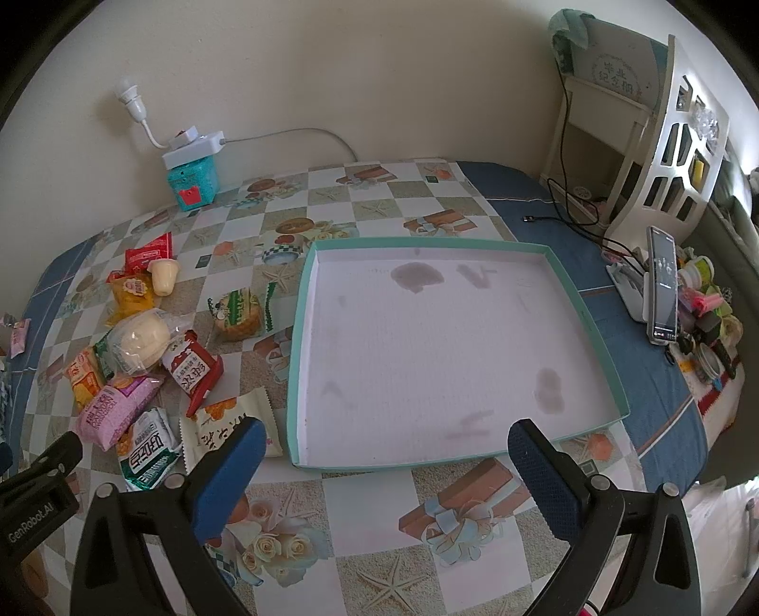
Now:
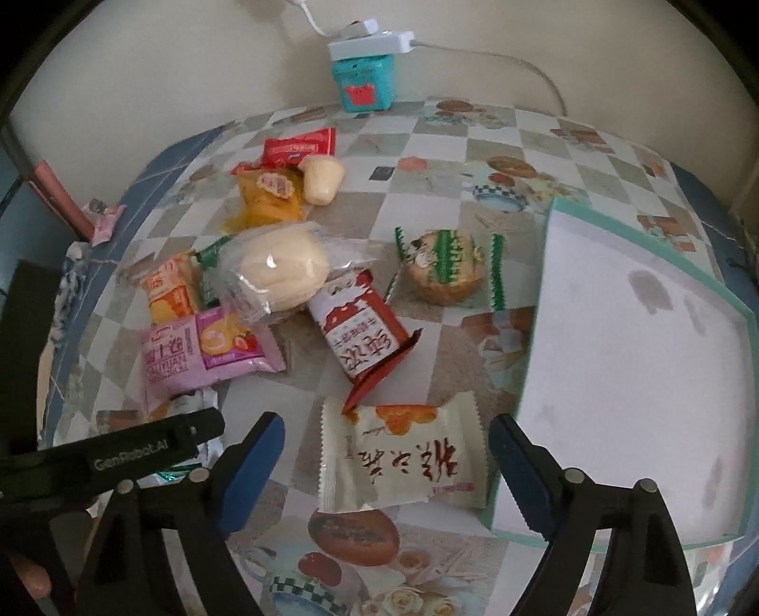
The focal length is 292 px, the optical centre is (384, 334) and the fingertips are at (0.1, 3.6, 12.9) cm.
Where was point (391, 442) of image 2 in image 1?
[216, 425]
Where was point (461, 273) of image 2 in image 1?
[243, 315]
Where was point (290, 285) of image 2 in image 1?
[148, 349]
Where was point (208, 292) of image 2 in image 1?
[105, 369]
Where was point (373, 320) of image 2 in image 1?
[195, 358]
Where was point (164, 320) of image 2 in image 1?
[84, 398]
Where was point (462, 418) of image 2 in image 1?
[258, 403]
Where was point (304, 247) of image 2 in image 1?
[152, 324]
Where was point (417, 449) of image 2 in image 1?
[230, 425]
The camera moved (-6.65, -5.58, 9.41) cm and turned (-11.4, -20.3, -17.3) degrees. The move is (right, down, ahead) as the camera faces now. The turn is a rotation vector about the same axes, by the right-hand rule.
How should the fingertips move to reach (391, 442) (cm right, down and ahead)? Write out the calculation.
Match in image 1: (216, 425)
Lens distortion: large, but it mostly cancels out here
With the camera's turn undone = (216, 425) rotated by (11.4, 20.3, 17.3) degrees = (328, 326)
Parallax in y = 326 - 442 = -116 px
Pixels from centre = 326 - 334 = -8 px
Depth = (focal length · move down - pixels from centre · move ahead) / parallax = (292 · (-5.58) - (-8) · 9.41) / (-116) = (-1629.36 - (-75.28)) / (-116) = -1554.08 / (-116) = 13.4 cm
Right of the camera ≈ 0.3 cm
Down from the camera ≈ 5.2 cm
Offset = (right, down, depth) - fingertips = (0.3, 5.2, 13.4) - (0.1, 3.6, 12.9) = (0.2, 1.6, 0.5) cm
Between the fingers? maybe
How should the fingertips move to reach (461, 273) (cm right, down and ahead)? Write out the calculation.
Match in image 1: (243, 315)
Lens distortion: too large to triangulate
Estimated depth ≈ 16.7 cm
Right of the camera ≈ 4.6 cm
Down from the camera ≈ -3.6 cm
Offset = (right, down, depth) - fingertips = (4.6, -3.6, 16.7) - (0.1, 3.6, 12.9) = (4.5, -7.2, 3.8) cm
Between the fingers? no
